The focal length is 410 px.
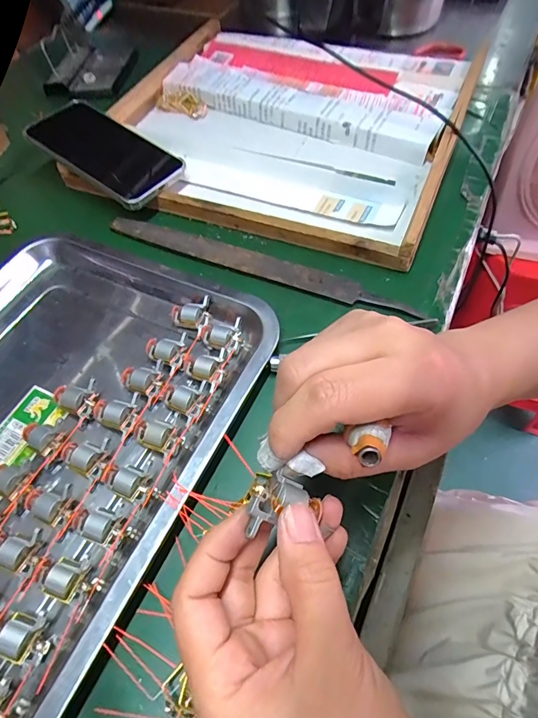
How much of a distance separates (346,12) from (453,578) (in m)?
0.69

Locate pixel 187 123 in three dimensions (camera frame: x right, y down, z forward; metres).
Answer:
(-0.098, -0.282, 0.490)

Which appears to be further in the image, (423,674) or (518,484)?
(518,484)

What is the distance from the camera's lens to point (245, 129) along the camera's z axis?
0.48 m

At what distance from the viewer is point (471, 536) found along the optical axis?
0.38 meters

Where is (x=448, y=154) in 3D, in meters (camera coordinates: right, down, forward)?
(0.166, -0.189, 0.379)

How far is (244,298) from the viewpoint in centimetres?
32.0

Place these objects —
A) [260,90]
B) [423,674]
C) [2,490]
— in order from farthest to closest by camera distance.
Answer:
[260,90], [423,674], [2,490]

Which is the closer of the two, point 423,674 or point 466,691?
point 466,691

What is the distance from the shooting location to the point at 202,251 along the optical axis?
14.53 inches

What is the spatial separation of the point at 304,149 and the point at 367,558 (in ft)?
1.35

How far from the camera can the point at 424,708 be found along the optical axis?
323 mm

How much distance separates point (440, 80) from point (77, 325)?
0.47 m

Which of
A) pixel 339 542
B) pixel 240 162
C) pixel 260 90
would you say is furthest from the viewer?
pixel 260 90

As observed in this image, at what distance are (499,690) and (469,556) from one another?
96mm

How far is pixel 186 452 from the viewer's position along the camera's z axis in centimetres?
27.7

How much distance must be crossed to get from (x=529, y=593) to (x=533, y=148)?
0.64 m

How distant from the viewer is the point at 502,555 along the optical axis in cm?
33.3

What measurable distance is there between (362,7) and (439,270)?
455 millimetres

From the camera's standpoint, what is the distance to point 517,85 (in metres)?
0.51

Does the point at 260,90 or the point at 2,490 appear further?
the point at 260,90

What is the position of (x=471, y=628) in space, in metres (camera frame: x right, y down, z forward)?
(0.164, 0.218, 0.332)

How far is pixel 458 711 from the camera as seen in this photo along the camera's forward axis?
0.30 meters
